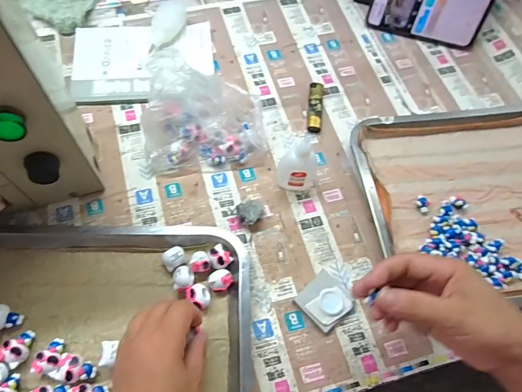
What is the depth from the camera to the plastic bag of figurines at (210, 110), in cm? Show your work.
Opposite edges: (172, 47), (172, 171)
Actual size across the line of sight: about 15.1 cm
Size in the image = 171 - 47 = 124 px
Focal length: about 360 px
Depth = focal length * actual size / size in the image = 360 * 15.1 / 124 = 43.8 cm
